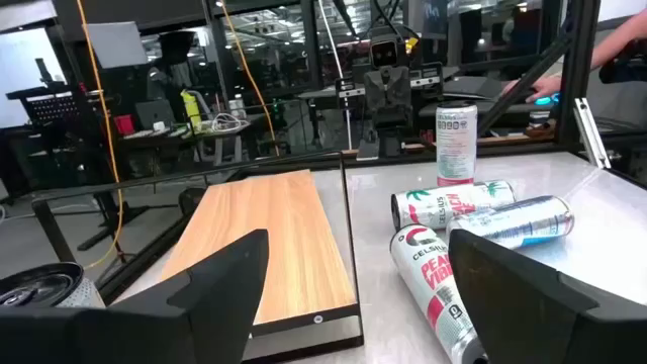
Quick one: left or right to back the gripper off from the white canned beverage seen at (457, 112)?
left
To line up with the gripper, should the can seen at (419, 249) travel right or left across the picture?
left
